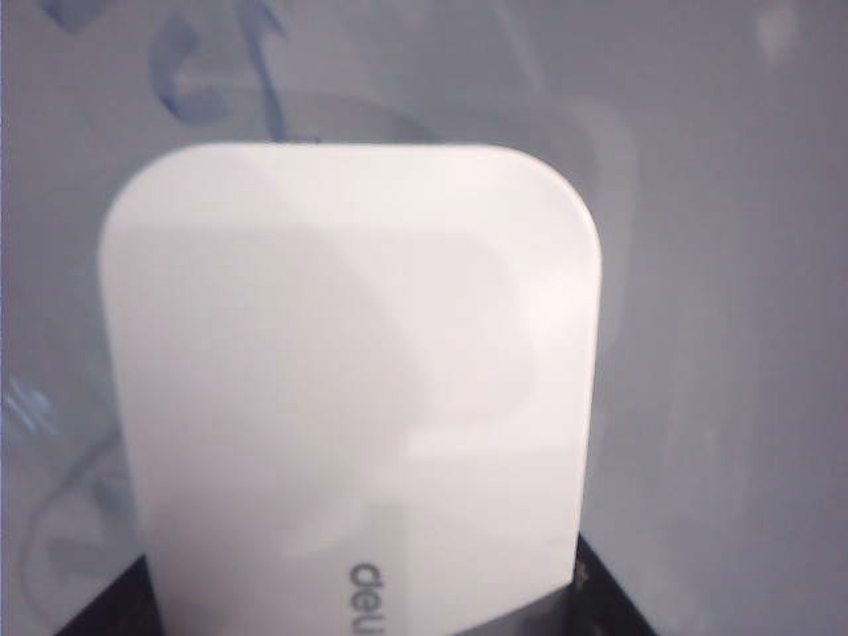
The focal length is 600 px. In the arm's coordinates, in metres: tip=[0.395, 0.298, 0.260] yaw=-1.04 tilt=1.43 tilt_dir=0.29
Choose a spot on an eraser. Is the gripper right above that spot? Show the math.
Eraser: at (351, 384)
Spot straight below the gripper: (375, 550)
Error right in the image ≈ -0.025 m
Error up in the image ≈ 0.011 m
Image right, in the arm's axes = (cos(yaw), sin(yaw)) = (cos(-1.04), sin(-1.04)) = (0.506, -0.862)
Image up, in the arm's axes = (-sin(yaw), cos(yaw)) = (0.862, 0.506)
Move = error right * image right + error up * image up = -0.025 * (0.506, -0.862) + 0.011 * (0.862, 0.506) = (-0.003, 0.027) m
New position = tip + move = (0.395, 0.298) + (-0.003, 0.027) = (0.392, 0.325) m
Distance to move = sqrt((-0.003)^2 + 0.027^2) = 0.027 m
Lined up (within 0.02 m)? 0.027 >= 0.02, so no
